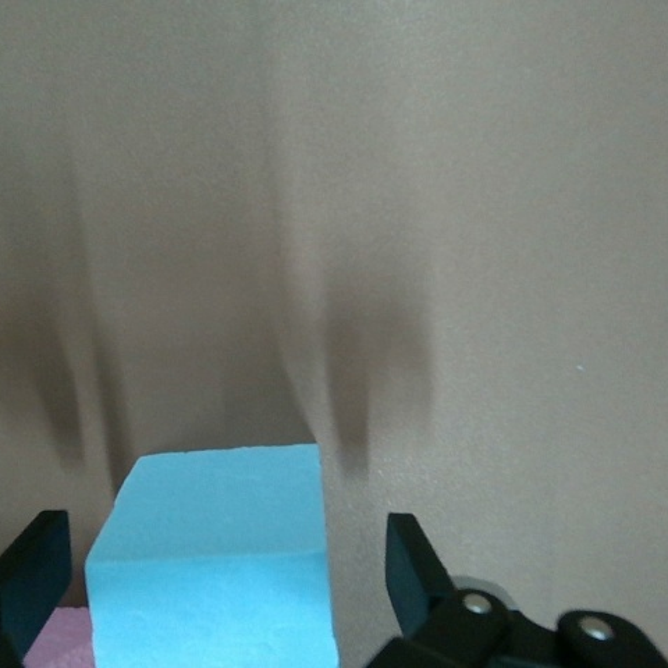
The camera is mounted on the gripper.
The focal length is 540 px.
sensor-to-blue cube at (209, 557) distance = 0.12 m
